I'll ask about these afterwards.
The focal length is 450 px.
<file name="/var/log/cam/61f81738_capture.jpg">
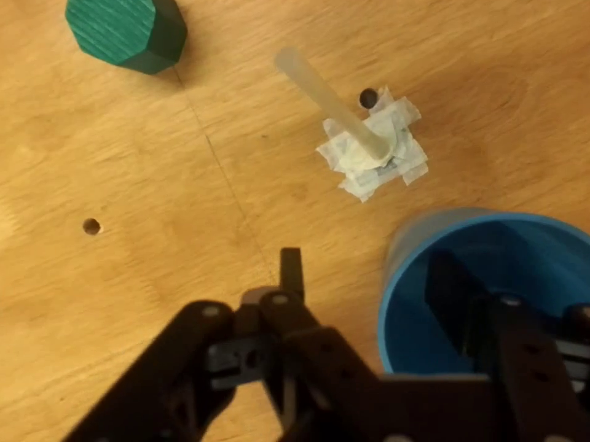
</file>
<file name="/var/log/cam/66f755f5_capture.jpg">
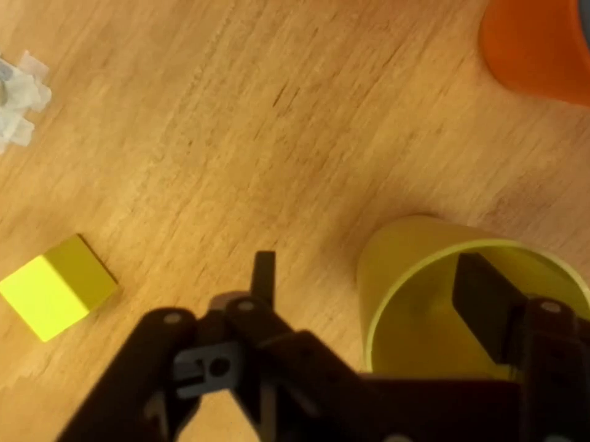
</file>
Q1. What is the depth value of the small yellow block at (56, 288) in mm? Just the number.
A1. 198

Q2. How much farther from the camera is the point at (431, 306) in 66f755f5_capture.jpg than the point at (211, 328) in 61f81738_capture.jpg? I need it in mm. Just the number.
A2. 123

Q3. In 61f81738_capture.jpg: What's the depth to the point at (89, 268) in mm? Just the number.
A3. 245

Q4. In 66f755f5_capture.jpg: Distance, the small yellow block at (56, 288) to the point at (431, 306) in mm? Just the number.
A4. 180

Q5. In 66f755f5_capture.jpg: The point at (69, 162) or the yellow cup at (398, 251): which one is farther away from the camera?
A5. point at (69, 162)

